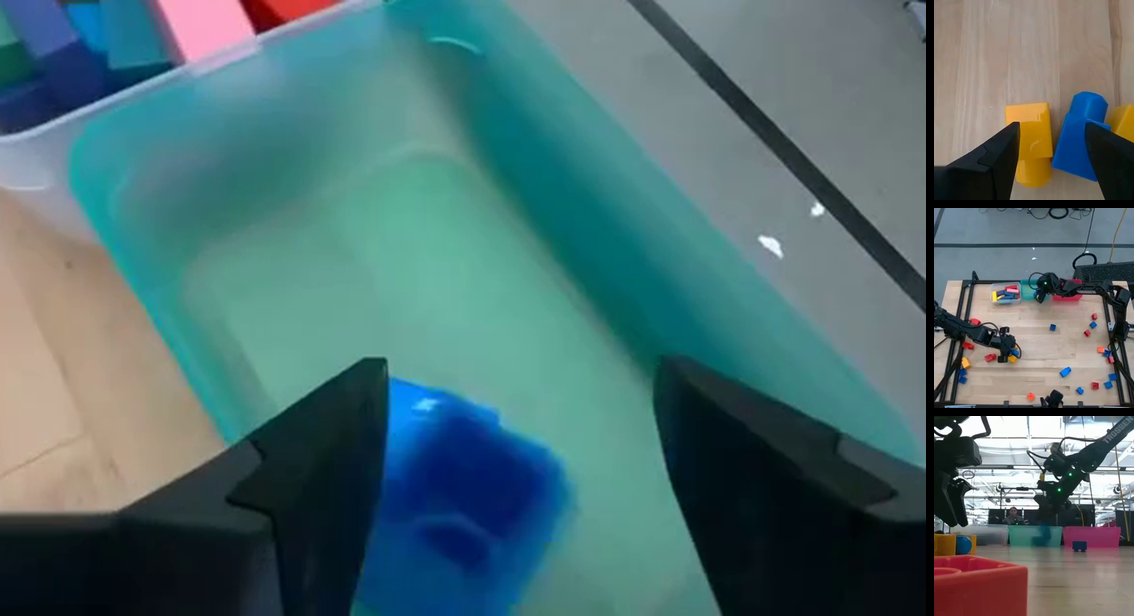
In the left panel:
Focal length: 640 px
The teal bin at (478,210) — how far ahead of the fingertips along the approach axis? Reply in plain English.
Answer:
The teal bin at (478,210) lies ahead of the gripper tips, along the gripper axis, by 12.6 centimetres.
